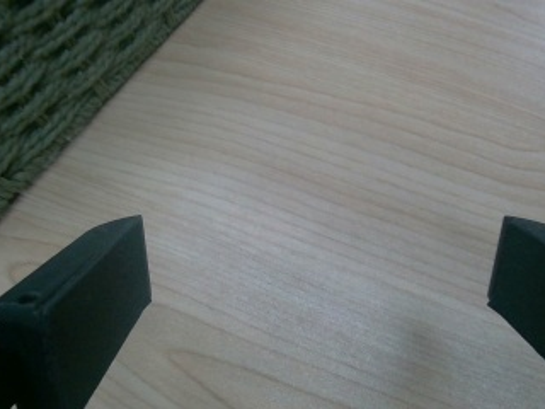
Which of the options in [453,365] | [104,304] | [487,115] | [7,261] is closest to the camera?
[104,304]

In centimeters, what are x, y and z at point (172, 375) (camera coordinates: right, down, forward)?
(-3.1, 5.4, 11.8)

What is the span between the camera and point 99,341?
0.071m

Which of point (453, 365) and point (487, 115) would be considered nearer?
point (453, 365)

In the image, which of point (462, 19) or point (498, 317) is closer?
point (498, 317)

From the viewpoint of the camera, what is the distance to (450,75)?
174 millimetres

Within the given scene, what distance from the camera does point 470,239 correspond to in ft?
0.443

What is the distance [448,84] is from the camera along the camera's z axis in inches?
6.74

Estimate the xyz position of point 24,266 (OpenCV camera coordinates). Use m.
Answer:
(-0.090, 0.023, 0.137)

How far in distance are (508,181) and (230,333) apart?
12.3 centimetres

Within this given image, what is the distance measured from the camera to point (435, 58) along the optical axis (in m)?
0.179

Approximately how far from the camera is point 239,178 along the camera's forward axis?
15.1 centimetres

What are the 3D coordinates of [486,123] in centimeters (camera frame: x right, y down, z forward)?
(9.5, -3.6, 16.0)

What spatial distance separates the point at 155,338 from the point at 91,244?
2.39 inches

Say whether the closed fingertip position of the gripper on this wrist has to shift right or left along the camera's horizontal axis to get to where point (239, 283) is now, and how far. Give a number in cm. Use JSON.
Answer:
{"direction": "left", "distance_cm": 2.4}

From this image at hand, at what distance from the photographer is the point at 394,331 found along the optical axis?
0.121m

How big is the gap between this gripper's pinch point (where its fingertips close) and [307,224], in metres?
0.029

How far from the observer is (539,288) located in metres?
0.073

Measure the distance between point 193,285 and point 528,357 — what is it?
0.114m

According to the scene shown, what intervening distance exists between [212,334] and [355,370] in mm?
48

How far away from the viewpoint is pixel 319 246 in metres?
0.136

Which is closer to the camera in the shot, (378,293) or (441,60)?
(378,293)

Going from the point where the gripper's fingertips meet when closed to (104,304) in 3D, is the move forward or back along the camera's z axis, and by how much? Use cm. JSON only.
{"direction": "back", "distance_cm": 4.0}

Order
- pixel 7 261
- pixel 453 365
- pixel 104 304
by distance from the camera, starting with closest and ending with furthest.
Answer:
pixel 104 304, pixel 453 365, pixel 7 261

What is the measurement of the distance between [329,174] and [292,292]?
0.051 m

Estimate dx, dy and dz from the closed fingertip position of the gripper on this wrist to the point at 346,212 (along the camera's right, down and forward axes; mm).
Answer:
(16, -3, 30)

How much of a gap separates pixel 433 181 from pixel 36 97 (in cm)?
15.6
